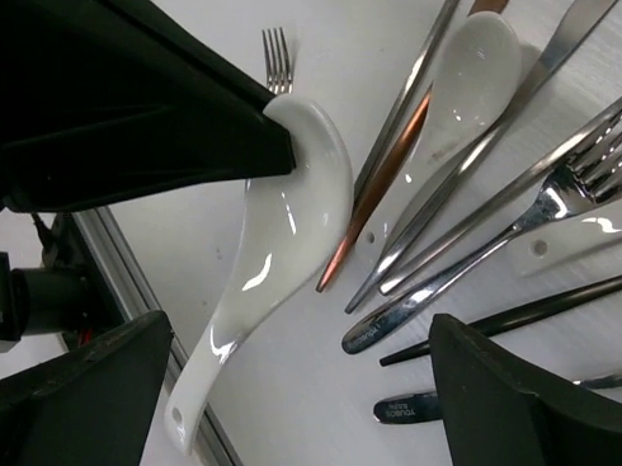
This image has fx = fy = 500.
sideways move needed to align with the dark chopstick located at 585,297?
4.7 inches right.
Is the white spoon located at 293,198 less than 2 inches from the gripper's fingertips?
Yes.
How far is the dark chopstick located at 585,297 beyond where the jaws currently end, along the gripper axis?
1.6 inches.
